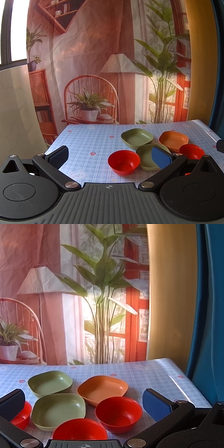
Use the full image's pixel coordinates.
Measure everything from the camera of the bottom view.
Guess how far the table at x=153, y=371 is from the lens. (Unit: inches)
28.5 inches
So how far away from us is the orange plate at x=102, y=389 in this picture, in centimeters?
59.5 centimeters
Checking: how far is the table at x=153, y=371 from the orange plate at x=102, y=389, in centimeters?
23.9 centimeters
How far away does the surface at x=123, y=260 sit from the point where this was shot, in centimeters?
74.8 centimeters
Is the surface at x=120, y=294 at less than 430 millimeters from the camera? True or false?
false
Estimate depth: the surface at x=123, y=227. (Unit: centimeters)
70.2 centimeters
